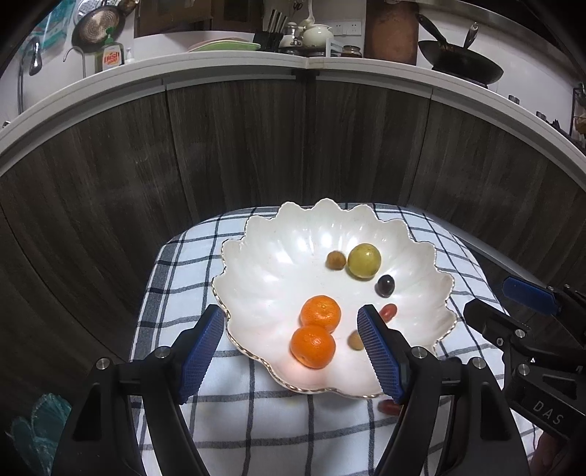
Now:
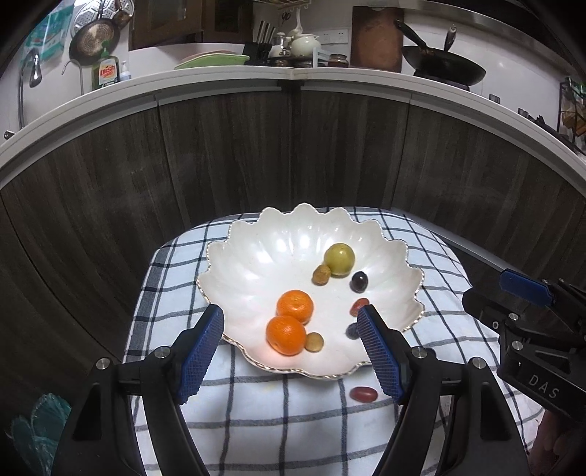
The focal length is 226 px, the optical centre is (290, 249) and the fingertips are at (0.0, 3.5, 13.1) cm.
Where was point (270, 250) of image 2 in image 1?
[289, 249]
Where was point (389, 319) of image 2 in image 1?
[418, 327]
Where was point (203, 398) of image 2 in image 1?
[221, 414]
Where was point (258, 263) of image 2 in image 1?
[276, 263]
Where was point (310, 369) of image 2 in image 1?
[340, 384]
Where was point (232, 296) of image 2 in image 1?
[250, 300]
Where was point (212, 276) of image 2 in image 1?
[228, 278]
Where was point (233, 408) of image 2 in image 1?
[254, 426]
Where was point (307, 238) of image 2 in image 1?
[329, 236]
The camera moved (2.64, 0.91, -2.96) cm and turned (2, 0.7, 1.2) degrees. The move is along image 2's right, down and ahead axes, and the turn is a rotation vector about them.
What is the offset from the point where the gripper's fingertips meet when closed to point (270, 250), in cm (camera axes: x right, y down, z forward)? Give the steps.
Same point in image 1: (289, 249)
Lens distortion: small
Without the rotation = (289, 249) rotated by (-2, -0.7, -1.2) degrees = (286, 257)
Disparity in x = 286 - 270 = 16 px
Pixels from centre = 286 - 290 = -4 px
Depth = (focal length * move right - pixels from centre * move ahead) / disparity = (226 * 2.64 - (-4) * (-2.96)) / 16 = (596.64 - 11.84) / 16 = 584.8 / 16 = 36.5 cm
Right of the camera = (x - centre x) * depth / focal length = (270 - 290) * 36.5 / 226 = -3.2 cm
Down from the camera = (y - centre y) * depth / focal length = (250 - 249) * 36.5 / 226 = 0.2 cm
From the fingertips = (right, down, depth) - fingertips = (-3.2, 0.2, 36.5) - (0.0, 3.5, 13.1) = (-3.2, -3.3, 23.4) cm
Is that point where the fingertips would close? no
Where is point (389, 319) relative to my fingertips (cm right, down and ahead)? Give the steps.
Same point in image 1: (418, 327)
Lens distortion: too large to triangulate
Estimated depth ≈ 25.3 cm
Right of the camera ≈ 12.4 cm
Down from the camera ≈ 8.7 cm
From the fingertips = (right, down, depth) - fingertips = (12.4, 8.7, 25.3) - (0.0, 3.5, 13.1) = (12.4, 5.2, 12.2) cm
Is that point where the fingertips would close? no
